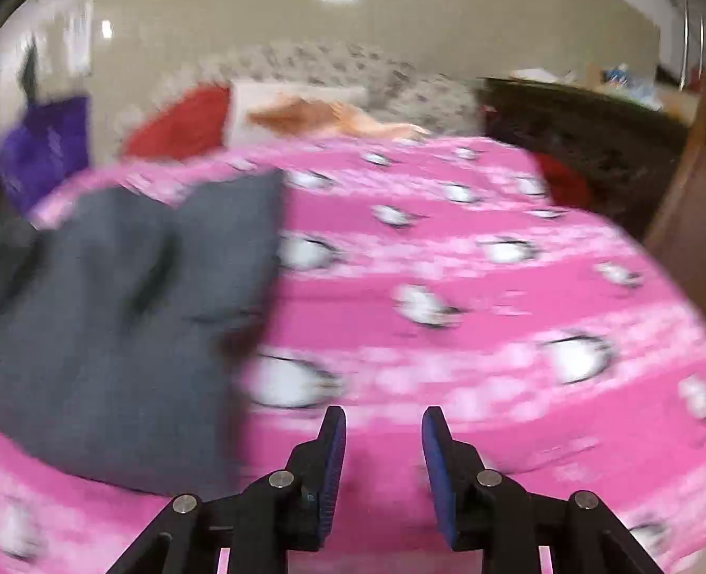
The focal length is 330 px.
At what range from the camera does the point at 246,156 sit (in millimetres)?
464

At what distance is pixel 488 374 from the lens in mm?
190

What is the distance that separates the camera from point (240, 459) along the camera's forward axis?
14.5 cm

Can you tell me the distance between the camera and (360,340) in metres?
0.220

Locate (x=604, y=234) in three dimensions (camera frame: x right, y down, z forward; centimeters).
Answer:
(26.8, -6.8, 27.4)

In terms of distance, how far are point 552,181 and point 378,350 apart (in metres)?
0.543

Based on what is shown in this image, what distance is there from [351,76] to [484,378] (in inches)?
39.40

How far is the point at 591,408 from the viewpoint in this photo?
144mm

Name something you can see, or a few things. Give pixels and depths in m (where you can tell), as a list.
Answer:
- floral-patterned backrest [323,66]: 0.859 m
- red cushion [180,124]: 0.796 m
- orange cloth [323,113]: 0.712 m
- purple bag [43,145]

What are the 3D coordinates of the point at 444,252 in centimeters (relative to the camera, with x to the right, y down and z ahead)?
(8.5, -3.3, 29.5)

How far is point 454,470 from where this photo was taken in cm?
7.3

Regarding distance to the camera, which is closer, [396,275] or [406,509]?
[406,509]

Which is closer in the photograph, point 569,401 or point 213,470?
point 213,470

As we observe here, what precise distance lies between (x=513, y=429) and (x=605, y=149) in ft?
2.459

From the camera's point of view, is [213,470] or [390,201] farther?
[390,201]

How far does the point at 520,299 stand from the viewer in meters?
0.233

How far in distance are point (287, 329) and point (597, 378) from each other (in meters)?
0.213

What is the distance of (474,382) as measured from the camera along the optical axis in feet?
0.616
